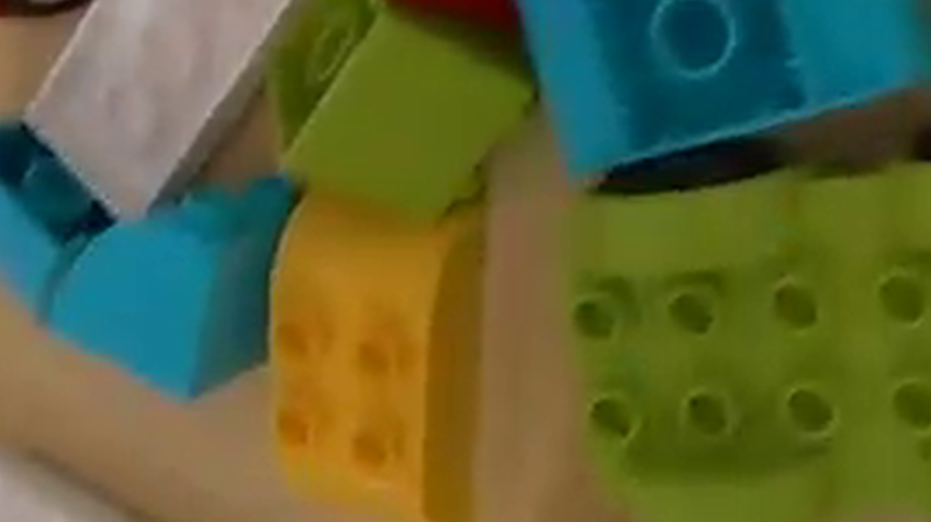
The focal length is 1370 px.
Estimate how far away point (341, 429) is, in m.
0.24
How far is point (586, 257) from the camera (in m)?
0.21
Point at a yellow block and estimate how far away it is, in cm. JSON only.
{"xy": [379, 292], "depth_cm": 23.3}
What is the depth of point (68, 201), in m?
0.25
